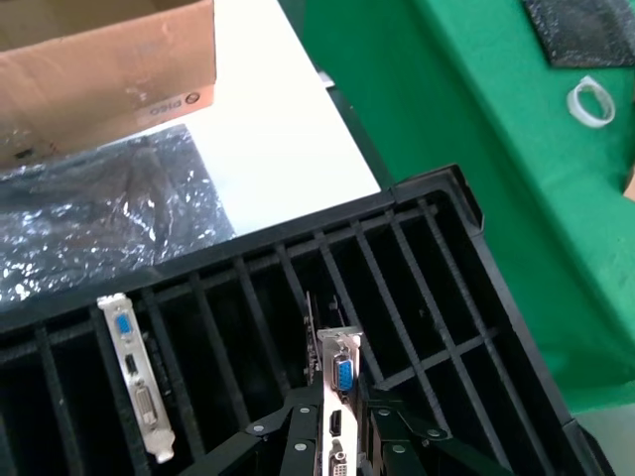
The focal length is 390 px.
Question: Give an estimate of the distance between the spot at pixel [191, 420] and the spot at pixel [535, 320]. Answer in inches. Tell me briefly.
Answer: Approximately 27 inches.

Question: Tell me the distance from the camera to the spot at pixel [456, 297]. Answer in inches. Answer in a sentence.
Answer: The depth is 15 inches.

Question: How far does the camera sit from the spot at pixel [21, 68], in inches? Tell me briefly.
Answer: Approximately 12 inches.

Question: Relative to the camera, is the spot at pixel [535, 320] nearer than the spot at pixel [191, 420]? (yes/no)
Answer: no

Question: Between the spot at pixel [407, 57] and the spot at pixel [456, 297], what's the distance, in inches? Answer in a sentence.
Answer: They're about 23 inches apart.

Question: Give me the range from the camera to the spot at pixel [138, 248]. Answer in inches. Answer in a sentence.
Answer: The spot at pixel [138, 248] sits about 16 inches away.

